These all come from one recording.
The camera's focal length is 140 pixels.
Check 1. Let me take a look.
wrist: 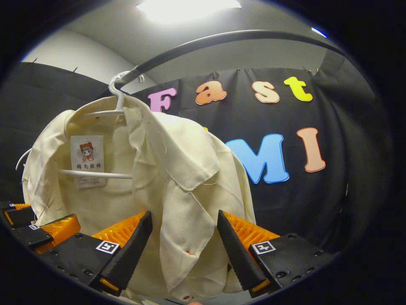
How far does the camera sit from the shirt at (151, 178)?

approx. 0.138m

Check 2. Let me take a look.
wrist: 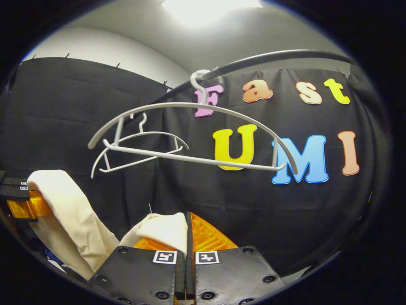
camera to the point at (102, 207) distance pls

approx. 0.692m

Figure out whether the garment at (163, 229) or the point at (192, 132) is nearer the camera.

the garment at (163, 229)

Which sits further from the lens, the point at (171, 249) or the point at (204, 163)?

the point at (204, 163)

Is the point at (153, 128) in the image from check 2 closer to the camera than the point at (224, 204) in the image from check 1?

no

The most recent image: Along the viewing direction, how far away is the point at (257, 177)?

approx. 0.728m

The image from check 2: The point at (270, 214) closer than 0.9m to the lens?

yes

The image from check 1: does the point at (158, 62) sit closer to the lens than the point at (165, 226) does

no

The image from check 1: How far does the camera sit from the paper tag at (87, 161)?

approx. 0.143m

